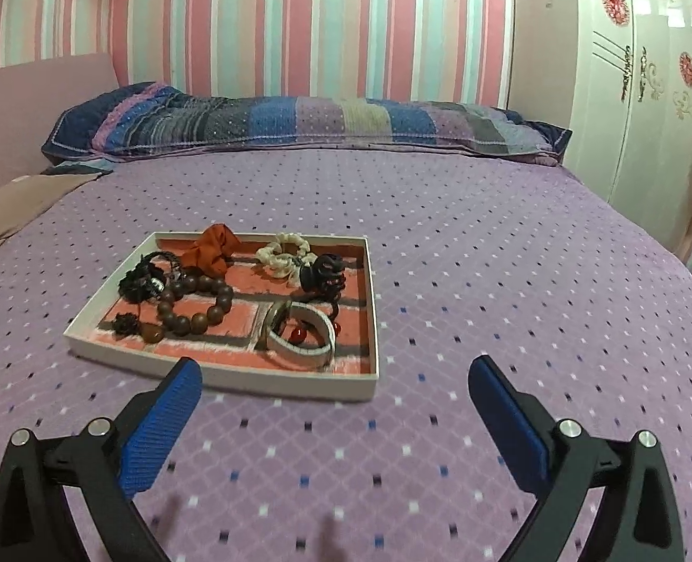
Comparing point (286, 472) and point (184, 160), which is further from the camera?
point (184, 160)

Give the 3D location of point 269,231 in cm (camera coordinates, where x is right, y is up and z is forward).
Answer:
(-12.6, 8.2, 52.5)

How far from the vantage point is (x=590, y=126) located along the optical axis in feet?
3.36

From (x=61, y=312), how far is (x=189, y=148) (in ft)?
2.78

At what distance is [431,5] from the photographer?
1207 millimetres

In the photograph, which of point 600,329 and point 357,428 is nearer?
point 357,428

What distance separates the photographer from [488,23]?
1.25 meters

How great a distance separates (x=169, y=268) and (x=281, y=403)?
0.932 ft

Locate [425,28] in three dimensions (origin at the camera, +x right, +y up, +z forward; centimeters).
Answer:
(44.0, 131.2, 129.0)

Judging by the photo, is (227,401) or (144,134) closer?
(227,401)

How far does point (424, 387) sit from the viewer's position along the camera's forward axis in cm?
29.1

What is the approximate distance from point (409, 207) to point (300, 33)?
4.370 ft

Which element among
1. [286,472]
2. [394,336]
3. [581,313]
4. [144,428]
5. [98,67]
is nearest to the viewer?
[144,428]

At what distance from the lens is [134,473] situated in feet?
0.19

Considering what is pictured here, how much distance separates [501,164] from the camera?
3.403ft

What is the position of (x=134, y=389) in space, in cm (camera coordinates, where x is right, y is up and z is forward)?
(-20.1, -10.7, 25.3)

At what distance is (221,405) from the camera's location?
0.845 ft

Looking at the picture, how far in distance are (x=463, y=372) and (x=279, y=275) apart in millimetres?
250

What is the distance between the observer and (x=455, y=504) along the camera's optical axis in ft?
0.63

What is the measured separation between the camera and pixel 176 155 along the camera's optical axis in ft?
3.19

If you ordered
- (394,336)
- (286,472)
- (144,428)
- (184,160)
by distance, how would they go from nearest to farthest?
(144,428) < (286,472) < (394,336) < (184,160)

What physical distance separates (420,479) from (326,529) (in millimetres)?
81

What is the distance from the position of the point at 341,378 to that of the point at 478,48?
6.178 ft
